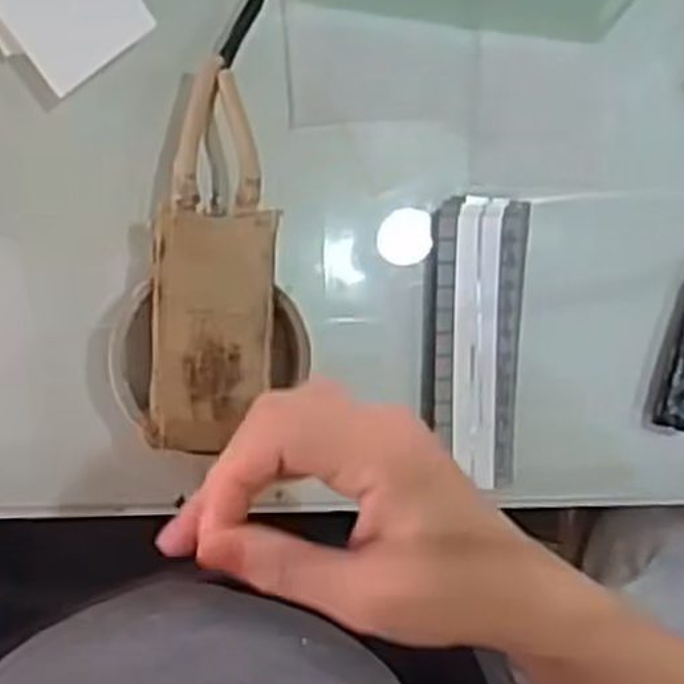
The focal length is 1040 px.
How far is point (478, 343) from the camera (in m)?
0.487
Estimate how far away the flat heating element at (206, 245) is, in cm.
45.0
